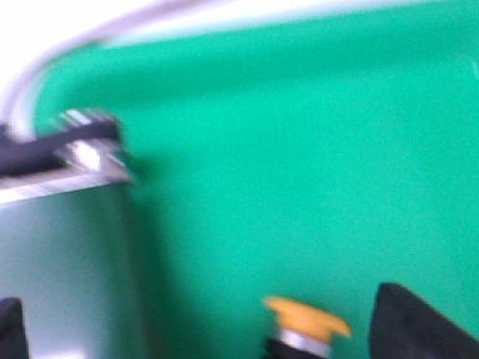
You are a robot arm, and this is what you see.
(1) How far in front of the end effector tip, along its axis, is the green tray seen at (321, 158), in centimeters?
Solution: 19.7
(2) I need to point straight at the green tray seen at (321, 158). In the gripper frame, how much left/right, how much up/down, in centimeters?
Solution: 6.0 right; 3.3 down
